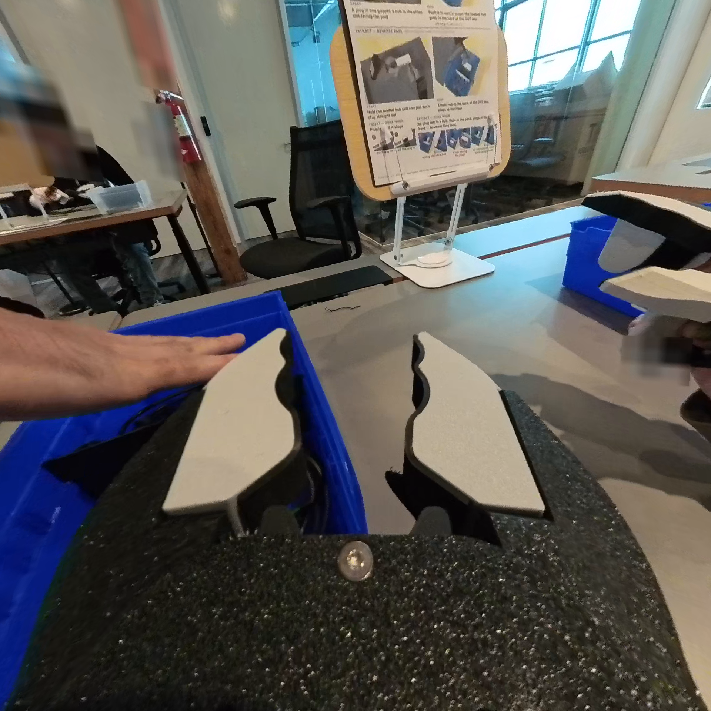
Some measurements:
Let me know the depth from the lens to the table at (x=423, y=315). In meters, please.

0.5 m

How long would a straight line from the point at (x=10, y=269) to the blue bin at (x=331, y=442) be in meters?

2.6 m

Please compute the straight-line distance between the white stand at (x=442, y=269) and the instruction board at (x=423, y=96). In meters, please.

0.3 m

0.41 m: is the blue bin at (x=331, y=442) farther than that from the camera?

no

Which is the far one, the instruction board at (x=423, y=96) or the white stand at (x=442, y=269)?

the white stand

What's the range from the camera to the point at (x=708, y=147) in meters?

2.9 m

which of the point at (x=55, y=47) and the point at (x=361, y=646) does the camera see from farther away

the point at (x=55, y=47)

